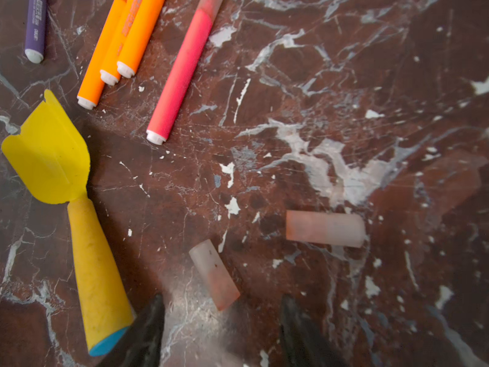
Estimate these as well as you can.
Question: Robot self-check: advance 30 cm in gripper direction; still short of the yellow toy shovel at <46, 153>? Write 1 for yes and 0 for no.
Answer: 0

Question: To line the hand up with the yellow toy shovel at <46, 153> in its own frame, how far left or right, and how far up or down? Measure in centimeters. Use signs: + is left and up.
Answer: [15.5, 2.7]

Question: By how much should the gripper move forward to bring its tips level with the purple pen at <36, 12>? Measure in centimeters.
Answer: 24.0

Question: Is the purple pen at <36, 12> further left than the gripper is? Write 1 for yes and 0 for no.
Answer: 1

